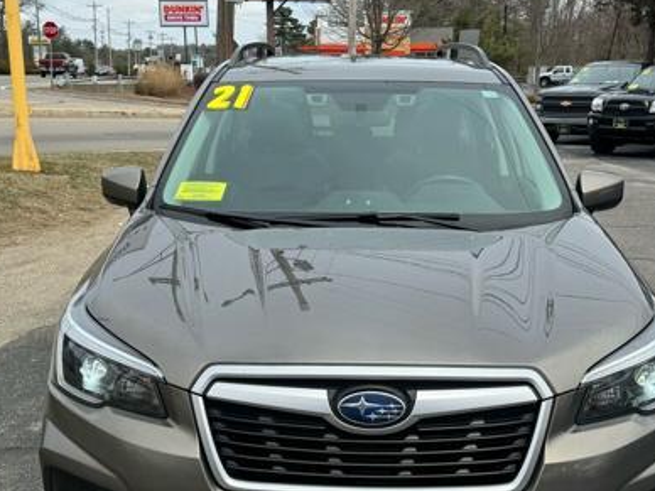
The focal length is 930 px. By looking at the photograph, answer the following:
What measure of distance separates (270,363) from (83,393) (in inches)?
22.7

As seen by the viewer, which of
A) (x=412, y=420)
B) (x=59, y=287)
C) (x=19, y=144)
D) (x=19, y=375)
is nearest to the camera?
(x=412, y=420)

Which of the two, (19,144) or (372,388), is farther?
(19,144)

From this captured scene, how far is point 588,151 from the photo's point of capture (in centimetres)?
2069

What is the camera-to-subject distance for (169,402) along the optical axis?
237 cm

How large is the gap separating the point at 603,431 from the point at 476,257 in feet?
2.56

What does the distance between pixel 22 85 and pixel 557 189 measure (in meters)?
10.2

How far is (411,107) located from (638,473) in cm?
213

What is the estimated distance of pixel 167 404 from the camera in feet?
7.80

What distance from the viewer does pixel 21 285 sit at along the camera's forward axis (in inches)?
293

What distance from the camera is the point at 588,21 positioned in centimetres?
6373

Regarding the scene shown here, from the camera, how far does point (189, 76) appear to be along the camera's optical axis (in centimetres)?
5320

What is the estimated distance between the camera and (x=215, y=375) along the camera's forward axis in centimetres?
234

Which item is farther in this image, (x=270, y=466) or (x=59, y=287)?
(x=59, y=287)

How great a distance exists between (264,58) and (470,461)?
322 cm

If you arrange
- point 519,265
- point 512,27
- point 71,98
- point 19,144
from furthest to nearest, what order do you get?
point 512,27, point 71,98, point 19,144, point 519,265

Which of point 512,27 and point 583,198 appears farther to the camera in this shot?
point 512,27

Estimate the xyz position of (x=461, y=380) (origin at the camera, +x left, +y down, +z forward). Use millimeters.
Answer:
(-337, 339, 2313)

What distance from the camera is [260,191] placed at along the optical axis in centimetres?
363

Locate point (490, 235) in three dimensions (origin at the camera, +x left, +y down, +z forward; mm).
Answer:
(-566, -34, 3234)

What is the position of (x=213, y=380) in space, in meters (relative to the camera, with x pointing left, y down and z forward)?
(0.29, 0.34, 2.34)

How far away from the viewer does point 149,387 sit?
2416 mm

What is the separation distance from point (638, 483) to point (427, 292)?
77cm
